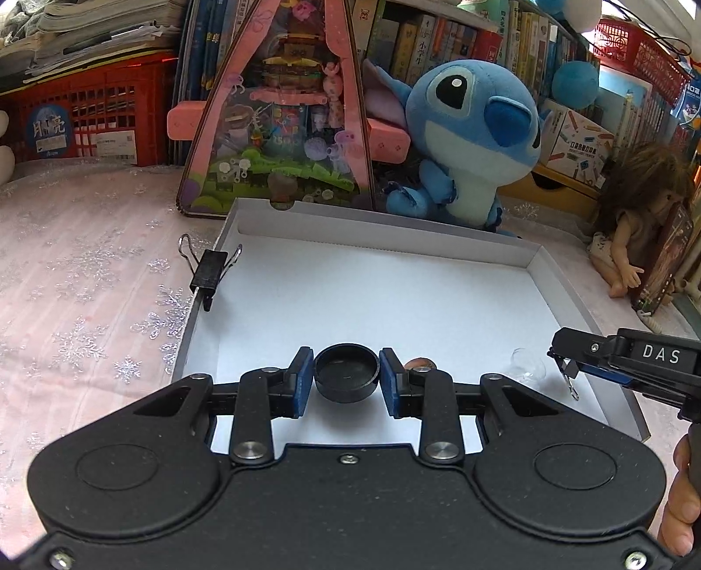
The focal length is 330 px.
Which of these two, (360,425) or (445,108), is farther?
(445,108)

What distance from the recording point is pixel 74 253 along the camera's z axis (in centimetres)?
19.6

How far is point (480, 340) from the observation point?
22.5 cm

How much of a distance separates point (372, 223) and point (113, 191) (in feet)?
0.87

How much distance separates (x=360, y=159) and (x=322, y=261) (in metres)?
0.09

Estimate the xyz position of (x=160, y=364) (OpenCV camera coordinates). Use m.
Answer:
(-0.106, 0.049, 0.157)

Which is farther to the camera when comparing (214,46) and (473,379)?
(214,46)

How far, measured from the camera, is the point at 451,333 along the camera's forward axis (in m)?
0.22

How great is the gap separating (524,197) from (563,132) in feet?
0.38

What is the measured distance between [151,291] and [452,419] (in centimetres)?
20.1

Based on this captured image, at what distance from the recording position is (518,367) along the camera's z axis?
21.2 cm

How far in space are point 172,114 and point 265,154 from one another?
0.342ft

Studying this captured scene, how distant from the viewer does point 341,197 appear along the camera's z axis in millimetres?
283

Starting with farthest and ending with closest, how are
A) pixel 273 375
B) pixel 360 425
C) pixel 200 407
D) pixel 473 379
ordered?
pixel 473 379 → pixel 360 425 → pixel 273 375 → pixel 200 407

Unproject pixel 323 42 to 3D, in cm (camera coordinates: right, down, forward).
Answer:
(-1.9, -17.3, 19.7)

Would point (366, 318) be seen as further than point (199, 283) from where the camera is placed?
Yes

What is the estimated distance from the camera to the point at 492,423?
0.07m

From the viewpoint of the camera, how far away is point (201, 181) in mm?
254

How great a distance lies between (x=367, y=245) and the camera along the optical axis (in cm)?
27.8

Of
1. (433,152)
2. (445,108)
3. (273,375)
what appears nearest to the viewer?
(273,375)

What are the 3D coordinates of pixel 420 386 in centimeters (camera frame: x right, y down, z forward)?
(2.3, 3.6, 10.0)

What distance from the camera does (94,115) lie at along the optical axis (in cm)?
25.9

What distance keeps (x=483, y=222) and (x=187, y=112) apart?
0.987 ft
